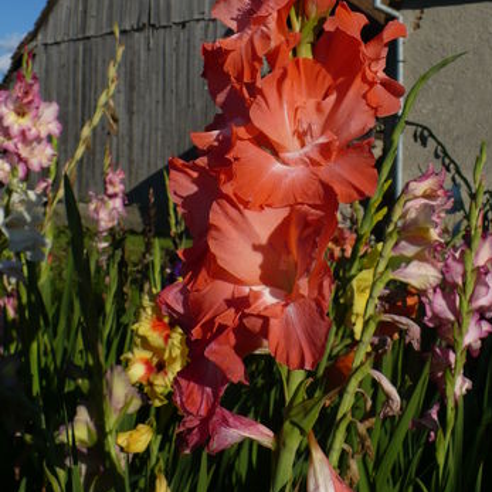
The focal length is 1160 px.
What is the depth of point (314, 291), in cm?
160.1
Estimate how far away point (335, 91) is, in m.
1.629
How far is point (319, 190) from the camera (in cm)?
160.2
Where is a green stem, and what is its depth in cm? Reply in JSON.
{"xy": [464, 314], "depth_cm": 170.8}
